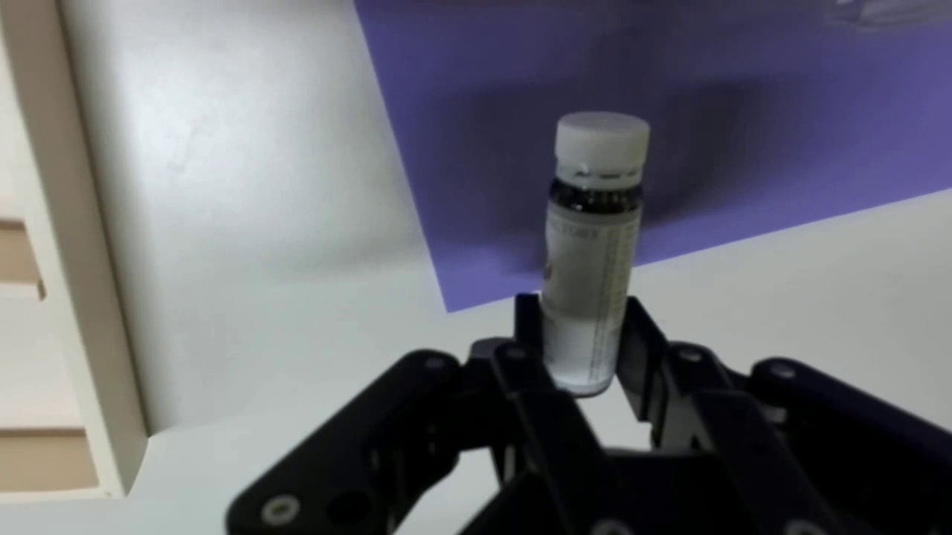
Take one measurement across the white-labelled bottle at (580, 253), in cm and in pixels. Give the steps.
Physical size ≈ 2.4 cm
Edges: (546, 249), (633, 259)
Apparent size = √((633 - 546)² + (259 - 249)²) = 88 px
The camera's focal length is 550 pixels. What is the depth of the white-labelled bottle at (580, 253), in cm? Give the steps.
Depth = focal length · physical size / apparent size = 550 · 2.4 / 88 = 15.0 cm
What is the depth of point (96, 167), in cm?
16.6
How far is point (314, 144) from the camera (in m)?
0.17
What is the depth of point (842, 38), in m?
0.18
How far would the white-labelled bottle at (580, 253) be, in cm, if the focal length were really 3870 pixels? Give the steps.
Depth = focal length · physical size / apparent size = 3870 · 2.4 / 88 = 105.5 cm
